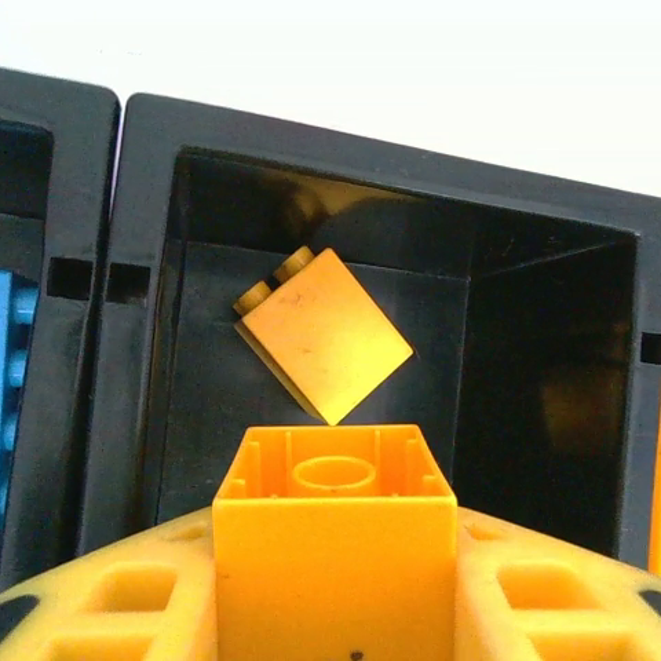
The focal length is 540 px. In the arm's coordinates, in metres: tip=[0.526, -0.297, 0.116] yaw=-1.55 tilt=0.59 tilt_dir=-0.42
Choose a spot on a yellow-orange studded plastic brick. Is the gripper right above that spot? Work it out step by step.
Yellow-orange studded plastic brick: pixel (336, 544)
Going straight down, the gripper lands at: (335, 536)
Error right in the image ≈ -0.007 m
Error up in the image ≈ 0.006 m
Image right, in the arm's axes = (cos(yaw), sin(yaw)) = (cos(-1.55), sin(-1.55)) = (0.021, -1.000)
Image up, in the arm's axes = (-sin(yaw), cos(yaw)) = (1.000, 0.021)
Move = error right × image right + error up × image up = -0.007 × (0.021, -1.000) + 0.006 × (1.000, 0.021) = (0.006, 0.007) m
Target = tip + move = (0.526, -0.297) + (0.006, 0.007) = (0.532, -0.290) m
Distance to move = √(0.006² + 0.007²) = 0.009 m
Lined up (within 0.02 m)? 0.009 < 0.02, so yes
